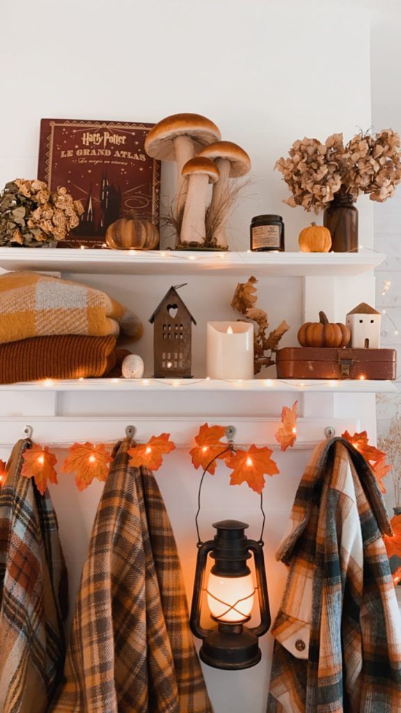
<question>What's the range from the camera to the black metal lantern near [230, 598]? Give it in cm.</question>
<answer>133.0</answer>
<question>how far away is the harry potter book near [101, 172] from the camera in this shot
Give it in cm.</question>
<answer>148.9</answer>
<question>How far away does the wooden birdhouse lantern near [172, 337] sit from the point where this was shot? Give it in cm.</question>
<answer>134.6</answer>
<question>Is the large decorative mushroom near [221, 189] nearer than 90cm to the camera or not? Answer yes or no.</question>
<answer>no</answer>
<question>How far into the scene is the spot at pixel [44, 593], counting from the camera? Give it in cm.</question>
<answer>136.2</answer>
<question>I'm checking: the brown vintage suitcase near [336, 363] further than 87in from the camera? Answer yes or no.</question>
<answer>no</answer>
